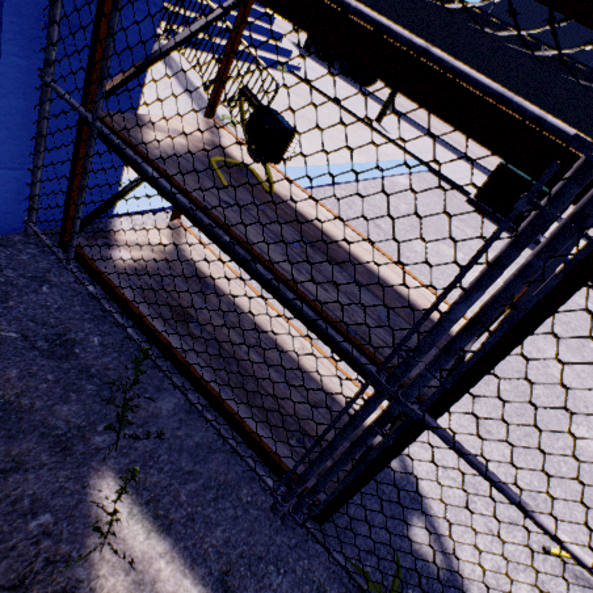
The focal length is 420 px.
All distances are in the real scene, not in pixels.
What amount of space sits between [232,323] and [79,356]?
1033 millimetres

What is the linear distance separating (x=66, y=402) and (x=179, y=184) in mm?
1292

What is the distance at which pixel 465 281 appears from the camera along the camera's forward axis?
6.07 meters

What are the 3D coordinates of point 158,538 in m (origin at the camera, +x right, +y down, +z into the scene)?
(-0.63, 1.11, 1.95)

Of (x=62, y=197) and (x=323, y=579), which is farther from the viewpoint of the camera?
(x=62, y=197)

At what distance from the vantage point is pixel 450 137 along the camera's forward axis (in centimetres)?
1900

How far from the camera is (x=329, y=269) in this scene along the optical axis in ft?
7.54

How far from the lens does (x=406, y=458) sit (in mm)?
3002

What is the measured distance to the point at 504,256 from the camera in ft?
4.25

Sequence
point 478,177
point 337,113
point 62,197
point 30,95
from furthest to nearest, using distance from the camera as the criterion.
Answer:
point 478,177 > point 337,113 > point 62,197 > point 30,95

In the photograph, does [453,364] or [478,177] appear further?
[478,177]

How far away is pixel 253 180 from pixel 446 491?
2502 mm

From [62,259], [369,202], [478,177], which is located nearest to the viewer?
[62,259]

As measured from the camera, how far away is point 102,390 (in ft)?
7.74

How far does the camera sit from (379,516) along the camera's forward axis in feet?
8.40

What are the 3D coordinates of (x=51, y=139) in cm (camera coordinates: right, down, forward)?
(-156, -100, 266)

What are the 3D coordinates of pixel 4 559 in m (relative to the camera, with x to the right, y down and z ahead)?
(-1.14, 1.02, 1.66)

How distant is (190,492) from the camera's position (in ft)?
7.11

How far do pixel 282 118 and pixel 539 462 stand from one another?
139 inches

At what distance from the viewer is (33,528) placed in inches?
70.0

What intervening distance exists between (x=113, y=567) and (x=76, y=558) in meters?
0.15

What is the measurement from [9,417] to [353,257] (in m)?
1.98

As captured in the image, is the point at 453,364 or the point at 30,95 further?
the point at 30,95
